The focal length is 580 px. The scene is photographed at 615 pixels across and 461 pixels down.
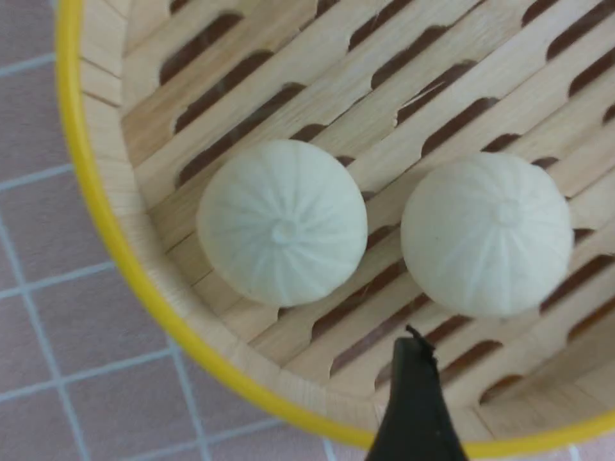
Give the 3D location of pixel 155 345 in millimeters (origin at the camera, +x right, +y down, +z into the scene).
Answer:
(-59, 45, 227)

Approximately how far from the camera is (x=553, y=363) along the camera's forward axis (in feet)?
0.662

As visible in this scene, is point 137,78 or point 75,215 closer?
point 137,78

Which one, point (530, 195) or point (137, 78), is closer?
point (530, 195)

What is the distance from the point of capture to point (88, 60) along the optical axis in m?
0.181

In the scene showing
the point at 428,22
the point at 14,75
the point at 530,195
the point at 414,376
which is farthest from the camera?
the point at 14,75

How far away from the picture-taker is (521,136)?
0.193 m

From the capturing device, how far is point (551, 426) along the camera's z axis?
0.590 feet

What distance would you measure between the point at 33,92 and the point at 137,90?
0.052 m

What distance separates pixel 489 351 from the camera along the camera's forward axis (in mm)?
205

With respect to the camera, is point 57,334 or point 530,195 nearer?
point 530,195

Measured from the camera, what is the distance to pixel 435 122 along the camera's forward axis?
19.2 cm

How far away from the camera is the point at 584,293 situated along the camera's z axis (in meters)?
0.199

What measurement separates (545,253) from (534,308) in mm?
45

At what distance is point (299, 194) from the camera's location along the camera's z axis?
0.550 ft

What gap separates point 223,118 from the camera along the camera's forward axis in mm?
193

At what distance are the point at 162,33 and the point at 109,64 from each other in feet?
0.063

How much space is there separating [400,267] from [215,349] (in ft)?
0.228

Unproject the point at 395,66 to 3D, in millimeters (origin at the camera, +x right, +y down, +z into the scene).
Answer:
(29, -55, 193)

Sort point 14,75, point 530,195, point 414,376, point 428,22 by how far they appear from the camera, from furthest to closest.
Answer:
point 14,75, point 428,22, point 530,195, point 414,376

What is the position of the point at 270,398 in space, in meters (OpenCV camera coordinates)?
(-0.012, 0.052, 0.179)

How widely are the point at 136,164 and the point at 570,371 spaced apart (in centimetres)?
16.5

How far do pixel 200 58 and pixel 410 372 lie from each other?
0.432ft
